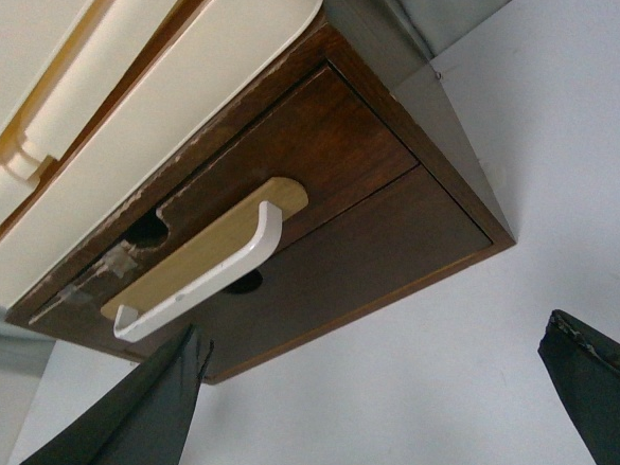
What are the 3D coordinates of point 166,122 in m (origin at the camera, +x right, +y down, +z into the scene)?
(-0.070, -0.054, 0.209)

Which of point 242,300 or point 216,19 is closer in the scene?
point 216,19

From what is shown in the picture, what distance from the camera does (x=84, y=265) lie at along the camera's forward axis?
0.949ft

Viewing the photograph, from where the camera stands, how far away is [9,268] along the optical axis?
0.294m

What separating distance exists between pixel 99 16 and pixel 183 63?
0.036 metres

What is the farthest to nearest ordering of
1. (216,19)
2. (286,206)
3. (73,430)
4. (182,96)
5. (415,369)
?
(415,369) → (286,206) → (182,96) → (216,19) → (73,430)

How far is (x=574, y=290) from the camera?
0.261m

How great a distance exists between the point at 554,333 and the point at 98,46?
0.197 meters

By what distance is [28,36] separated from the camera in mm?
178

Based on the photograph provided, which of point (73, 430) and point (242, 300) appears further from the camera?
point (242, 300)

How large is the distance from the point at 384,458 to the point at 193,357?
25.5 cm

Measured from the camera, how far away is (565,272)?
0.886 ft

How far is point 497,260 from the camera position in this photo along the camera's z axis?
1.003 feet

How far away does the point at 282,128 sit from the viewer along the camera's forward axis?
21.1 centimetres

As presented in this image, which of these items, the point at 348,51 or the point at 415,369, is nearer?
the point at 348,51

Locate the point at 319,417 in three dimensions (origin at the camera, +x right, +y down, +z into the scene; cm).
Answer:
(0.8, 15.6, 35.4)

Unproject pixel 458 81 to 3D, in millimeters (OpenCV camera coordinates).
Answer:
(151, -154, 424)

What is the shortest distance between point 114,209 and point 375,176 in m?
0.156

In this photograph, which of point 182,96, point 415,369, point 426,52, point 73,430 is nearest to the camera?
point 73,430

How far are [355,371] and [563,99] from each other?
278 millimetres

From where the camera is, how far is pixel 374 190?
9.69 inches

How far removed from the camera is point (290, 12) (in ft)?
0.565

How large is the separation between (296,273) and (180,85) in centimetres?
15.9
